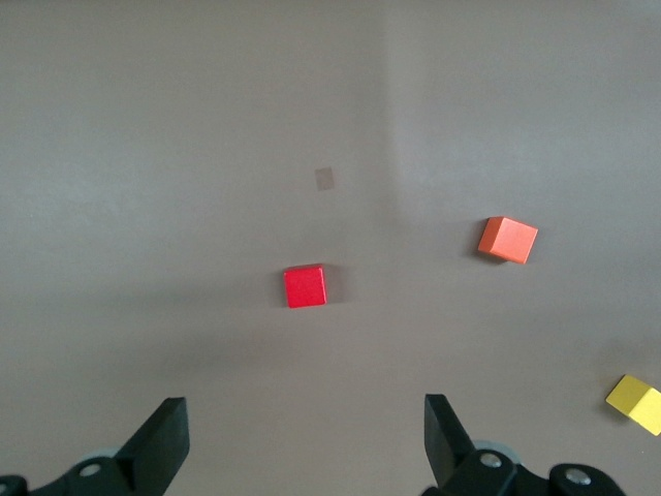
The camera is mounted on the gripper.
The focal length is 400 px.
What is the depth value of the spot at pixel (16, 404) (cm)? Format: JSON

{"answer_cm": 57.3}

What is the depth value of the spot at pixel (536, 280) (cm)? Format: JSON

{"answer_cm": 56.0}

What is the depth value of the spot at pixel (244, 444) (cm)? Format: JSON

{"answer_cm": 57.8}

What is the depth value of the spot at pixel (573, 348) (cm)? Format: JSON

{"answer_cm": 56.8}

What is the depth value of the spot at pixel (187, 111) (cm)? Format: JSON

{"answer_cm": 54.0}

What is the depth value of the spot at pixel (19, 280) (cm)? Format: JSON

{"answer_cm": 55.8}

